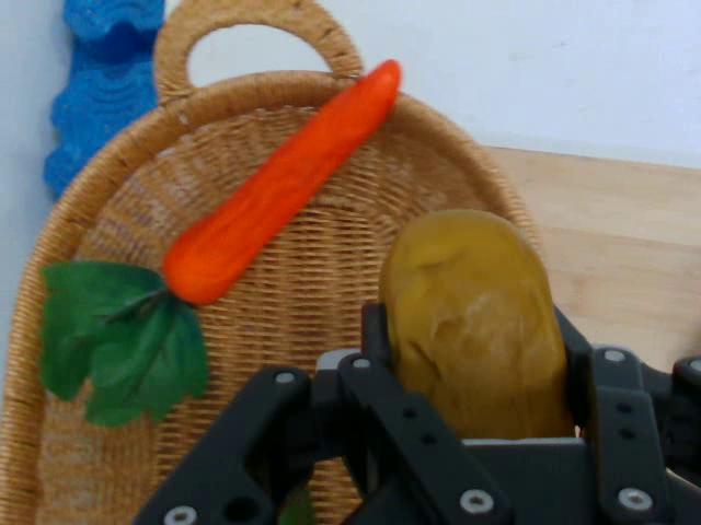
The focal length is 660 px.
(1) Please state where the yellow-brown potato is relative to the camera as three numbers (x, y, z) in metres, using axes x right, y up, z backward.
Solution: [0.029, -0.014, -0.156]
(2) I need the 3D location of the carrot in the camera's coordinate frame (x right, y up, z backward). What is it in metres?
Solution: [-0.036, 0.038, -0.334]
